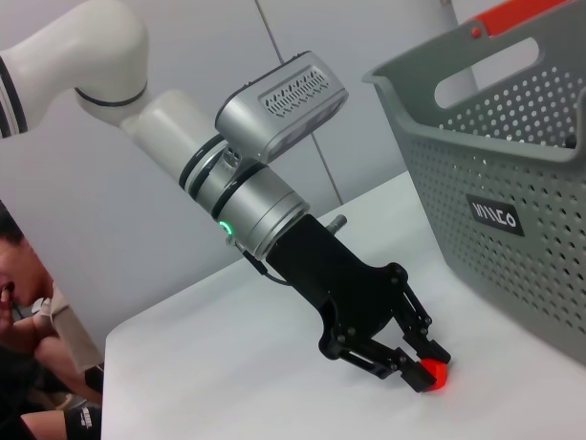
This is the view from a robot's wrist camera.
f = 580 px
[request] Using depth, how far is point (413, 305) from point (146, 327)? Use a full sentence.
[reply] The estimated distance from point (146, 327) to point (413, 305) is 16.1 in.
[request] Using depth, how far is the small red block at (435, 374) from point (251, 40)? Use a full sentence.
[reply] The estimated distance from point (251, 40) to the small red block at (435, 374) is 20.4 in.
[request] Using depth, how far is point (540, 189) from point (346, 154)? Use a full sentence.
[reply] The estimated distance from point (346, 154) to point (540, 189) is 21.2 in.
